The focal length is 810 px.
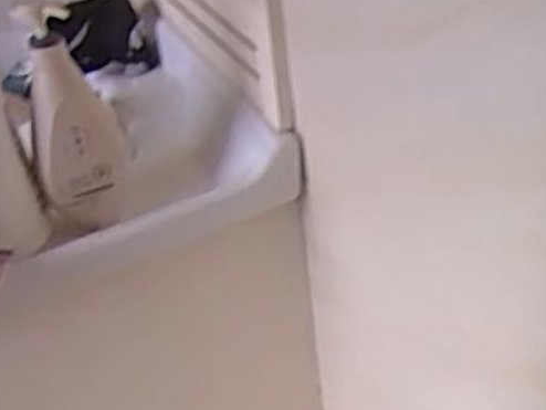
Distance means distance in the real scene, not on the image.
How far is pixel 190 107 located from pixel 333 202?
28.5cm

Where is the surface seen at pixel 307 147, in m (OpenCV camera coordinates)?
(0.041, -0.067, 0.954)

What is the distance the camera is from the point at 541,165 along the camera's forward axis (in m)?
0.530

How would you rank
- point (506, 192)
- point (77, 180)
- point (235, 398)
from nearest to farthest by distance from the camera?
1. point (506, 192)
2. point (77, 180)
3. point (235, 398)

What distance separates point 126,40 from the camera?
122.1cm

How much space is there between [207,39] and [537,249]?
2.190ft

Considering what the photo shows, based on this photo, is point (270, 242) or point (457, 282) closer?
point (457, 282)

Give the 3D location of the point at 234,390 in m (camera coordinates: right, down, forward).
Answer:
(-0.054, 0.265, 1.154)

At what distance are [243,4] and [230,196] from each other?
0.211 m

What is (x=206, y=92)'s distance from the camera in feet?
3.648

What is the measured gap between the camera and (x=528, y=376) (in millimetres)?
633

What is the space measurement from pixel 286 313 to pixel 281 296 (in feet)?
0.111

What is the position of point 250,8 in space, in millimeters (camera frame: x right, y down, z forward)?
(-24, -212, 889)

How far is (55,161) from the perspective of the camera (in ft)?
2.940

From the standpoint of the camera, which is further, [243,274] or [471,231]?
[243,274]

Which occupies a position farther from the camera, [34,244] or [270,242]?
[270,242]

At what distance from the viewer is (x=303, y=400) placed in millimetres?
1218

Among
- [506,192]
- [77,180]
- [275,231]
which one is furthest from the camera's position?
[275,231]

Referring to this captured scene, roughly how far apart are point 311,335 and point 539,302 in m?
0.597

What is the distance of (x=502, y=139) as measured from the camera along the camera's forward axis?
0.570m

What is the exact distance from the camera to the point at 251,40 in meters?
0.933

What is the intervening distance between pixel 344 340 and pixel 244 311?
137 mm

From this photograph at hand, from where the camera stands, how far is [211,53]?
43.40 inches
